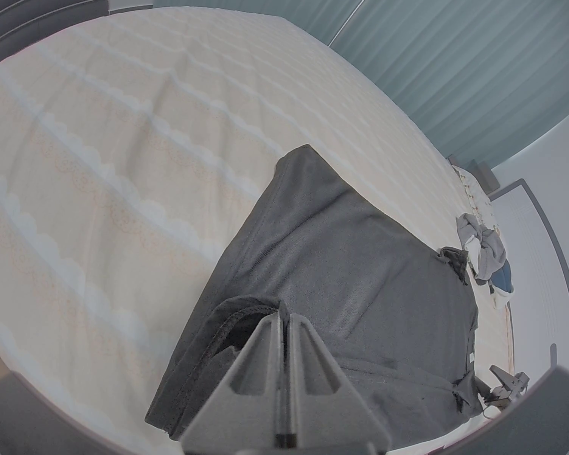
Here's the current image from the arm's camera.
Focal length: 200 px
1. Work out how far the spot at pixel 184,226 is from the camera's viewpoint. Use centimeters.
14
2. please estimate depth for the spot at pixel 332,94
Use centimeters.
42
3. Give the 3D distance separating the spot at pixel 334,258 and the spot at pixel 332,94. Use centimeters.
43
4. How long would a straight line from the spot at pixel 184,226 to the spot at pixel 249,84 be? Use centimeters.
26
